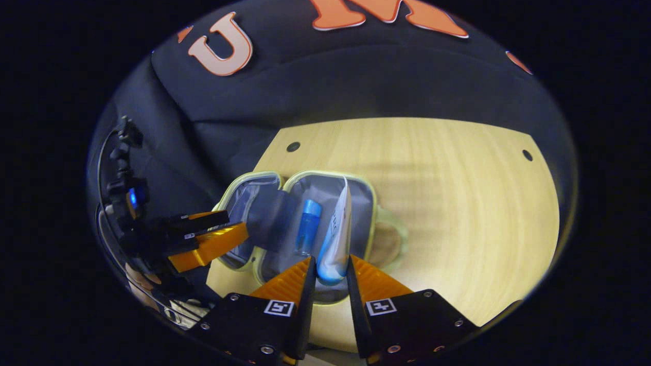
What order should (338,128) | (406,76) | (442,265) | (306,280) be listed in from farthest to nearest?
(338,128) > (406,76) > (442,265) > (306,280)

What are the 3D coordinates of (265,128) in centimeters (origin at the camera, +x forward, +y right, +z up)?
(65.9, -26.1, 27.2)

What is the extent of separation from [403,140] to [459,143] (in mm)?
182

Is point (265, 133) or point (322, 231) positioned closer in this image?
point (322, 231)

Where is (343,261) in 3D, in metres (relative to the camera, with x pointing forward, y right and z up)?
(0.122, 0.015, -0.073)

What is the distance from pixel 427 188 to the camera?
33.1cm

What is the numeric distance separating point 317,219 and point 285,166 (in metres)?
0.271

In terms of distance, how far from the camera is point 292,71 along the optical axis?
36.6 cm

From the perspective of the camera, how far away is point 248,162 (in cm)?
79.3

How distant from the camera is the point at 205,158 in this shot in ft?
2.202

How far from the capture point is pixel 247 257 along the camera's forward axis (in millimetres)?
345

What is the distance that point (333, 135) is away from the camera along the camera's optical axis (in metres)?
0.554

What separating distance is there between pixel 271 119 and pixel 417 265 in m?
0.703

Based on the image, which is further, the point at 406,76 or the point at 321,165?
the point at 321,165

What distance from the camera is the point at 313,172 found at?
0.386 m

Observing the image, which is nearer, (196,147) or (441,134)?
(441,134)

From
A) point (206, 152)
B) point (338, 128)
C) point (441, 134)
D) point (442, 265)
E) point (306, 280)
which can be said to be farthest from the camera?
point (206, 152)

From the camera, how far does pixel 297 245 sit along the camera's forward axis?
1.084 feet

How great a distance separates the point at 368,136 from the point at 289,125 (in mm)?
329

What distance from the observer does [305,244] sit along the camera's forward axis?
12.84 inches

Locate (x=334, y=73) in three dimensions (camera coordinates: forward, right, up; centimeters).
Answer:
(35.9, 2.4, 33.7)

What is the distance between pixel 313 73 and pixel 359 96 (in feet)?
0.517

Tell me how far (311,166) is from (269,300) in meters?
0.459
